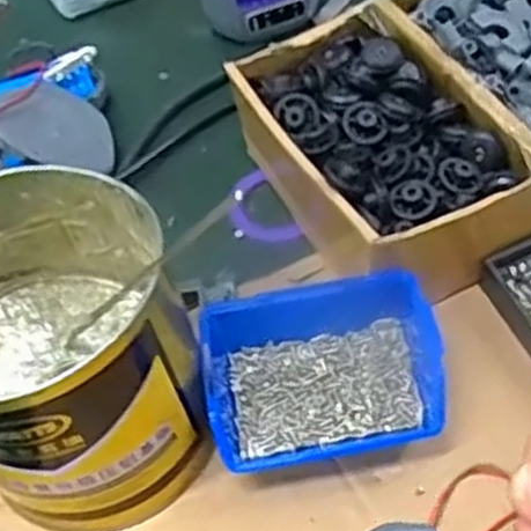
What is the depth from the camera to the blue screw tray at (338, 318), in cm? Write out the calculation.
Opposite edges: (203, 392), (445, 348)
Real size across the line of sight ~ 12.1 cm
Apparent size = sqrt((445 - 203)**2 + (392 - 348)**2) = 246 px
Focal length ~ 890 px
Depth = focal length * real size / apparent size = 890 * 12.1 / 246 = 43.8 cm
